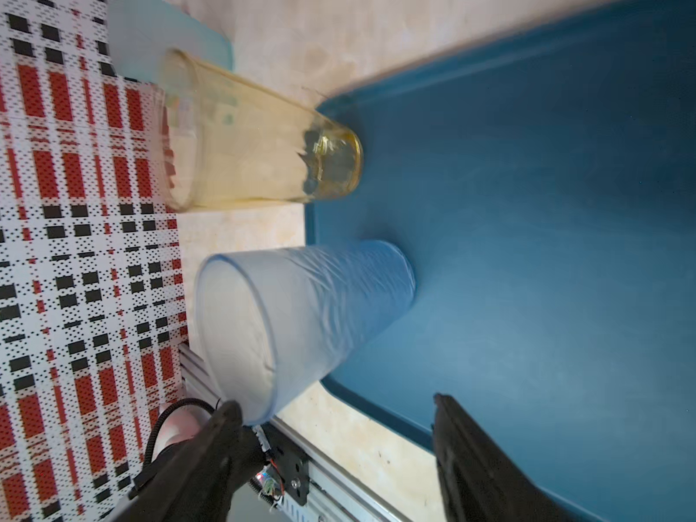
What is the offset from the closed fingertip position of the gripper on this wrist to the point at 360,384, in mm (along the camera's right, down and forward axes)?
(16, 65, 197)

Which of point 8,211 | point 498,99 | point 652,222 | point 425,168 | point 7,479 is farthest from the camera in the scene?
point 7,479

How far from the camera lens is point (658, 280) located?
0.153 m

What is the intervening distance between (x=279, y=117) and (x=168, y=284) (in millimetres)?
558

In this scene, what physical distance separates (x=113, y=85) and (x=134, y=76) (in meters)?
0.294

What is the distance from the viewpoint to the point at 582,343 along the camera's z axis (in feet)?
0.578

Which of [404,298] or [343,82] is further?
[343,82]

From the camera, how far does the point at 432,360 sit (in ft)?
0.782

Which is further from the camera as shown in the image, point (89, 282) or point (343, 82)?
point (89, 282)

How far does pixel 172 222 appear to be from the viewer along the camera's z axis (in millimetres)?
596

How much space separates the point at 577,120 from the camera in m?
0.163

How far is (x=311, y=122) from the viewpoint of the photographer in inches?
8.01

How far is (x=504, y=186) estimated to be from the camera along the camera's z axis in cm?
18.9

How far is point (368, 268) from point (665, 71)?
0.547ft

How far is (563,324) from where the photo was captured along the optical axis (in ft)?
0.591

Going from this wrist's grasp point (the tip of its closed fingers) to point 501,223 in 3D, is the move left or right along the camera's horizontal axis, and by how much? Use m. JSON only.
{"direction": "right", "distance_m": 0.102}

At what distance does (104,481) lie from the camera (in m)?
0.550

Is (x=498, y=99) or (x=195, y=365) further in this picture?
(x=195, y=365)

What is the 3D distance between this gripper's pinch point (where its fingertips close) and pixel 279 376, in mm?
39

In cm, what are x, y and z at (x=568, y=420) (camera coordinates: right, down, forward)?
(13.4, 9.1, 18.6)

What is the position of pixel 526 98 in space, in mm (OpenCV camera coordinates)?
(104, -89, 176)

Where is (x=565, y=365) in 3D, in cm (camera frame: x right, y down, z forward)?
(13.0, 5.9, 18.3)

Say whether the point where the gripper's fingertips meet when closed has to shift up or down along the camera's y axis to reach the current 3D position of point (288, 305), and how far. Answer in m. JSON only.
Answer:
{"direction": "up", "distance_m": 0.031}

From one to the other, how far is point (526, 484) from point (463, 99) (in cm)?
19.9

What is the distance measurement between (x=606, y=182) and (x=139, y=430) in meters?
0.802

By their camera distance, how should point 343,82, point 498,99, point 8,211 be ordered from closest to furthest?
point 498,99 < point 343,82 < point 8,211

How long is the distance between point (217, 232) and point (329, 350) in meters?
0.364
